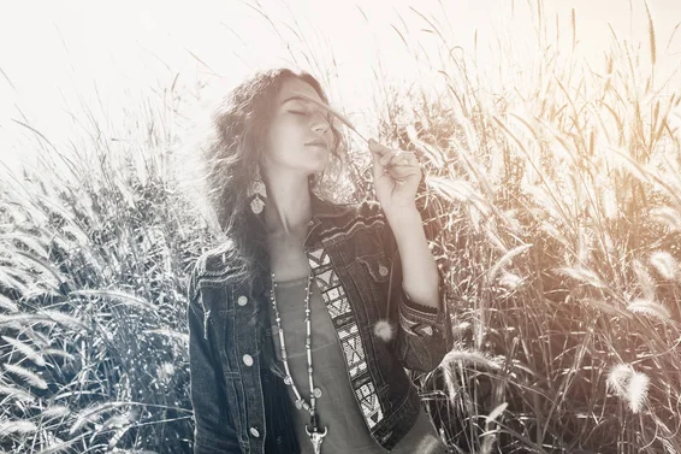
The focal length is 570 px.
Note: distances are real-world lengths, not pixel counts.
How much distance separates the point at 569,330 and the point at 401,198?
54 cm

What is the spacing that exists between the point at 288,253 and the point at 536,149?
1.83 ft

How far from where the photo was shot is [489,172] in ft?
4.32

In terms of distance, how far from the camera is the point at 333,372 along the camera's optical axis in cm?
112

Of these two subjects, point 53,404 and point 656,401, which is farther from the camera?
point 53,404

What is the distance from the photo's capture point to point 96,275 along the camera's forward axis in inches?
74.0

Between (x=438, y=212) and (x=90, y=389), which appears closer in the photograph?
(x=438, y=212)

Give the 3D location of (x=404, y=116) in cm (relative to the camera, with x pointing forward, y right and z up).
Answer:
(195, 22, 38)

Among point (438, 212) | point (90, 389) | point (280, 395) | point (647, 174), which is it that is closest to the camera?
point (647, 174)

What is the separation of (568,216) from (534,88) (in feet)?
1.25

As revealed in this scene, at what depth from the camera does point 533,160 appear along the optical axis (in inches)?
42.5

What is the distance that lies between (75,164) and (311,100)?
1.32 m

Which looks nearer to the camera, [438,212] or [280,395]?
[280,395]

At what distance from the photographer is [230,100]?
4.36 feet

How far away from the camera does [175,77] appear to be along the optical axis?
82.2 inches

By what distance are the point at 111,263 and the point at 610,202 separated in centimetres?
150

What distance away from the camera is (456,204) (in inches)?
56.4

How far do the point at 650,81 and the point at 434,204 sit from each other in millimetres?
587

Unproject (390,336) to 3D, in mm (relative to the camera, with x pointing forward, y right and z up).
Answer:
(1157, 101, -222)

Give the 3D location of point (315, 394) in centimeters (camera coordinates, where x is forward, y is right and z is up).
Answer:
(110, -5, -32)

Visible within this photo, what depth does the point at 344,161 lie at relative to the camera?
5.24 feet

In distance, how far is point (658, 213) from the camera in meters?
1.04

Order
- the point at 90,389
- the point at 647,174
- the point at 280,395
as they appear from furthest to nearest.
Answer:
the point at 90,389
the point at 280,395
the point at 647,174
